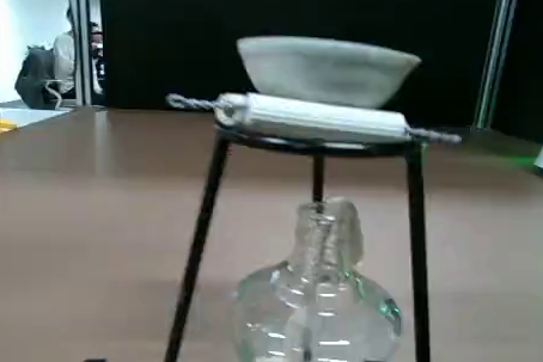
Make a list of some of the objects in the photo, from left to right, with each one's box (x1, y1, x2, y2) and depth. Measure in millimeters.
white ceramic tube: [215, 93, 408, 137], 145 mm
white ceramic bowl: [238, 36, 421, 108], 146 mm

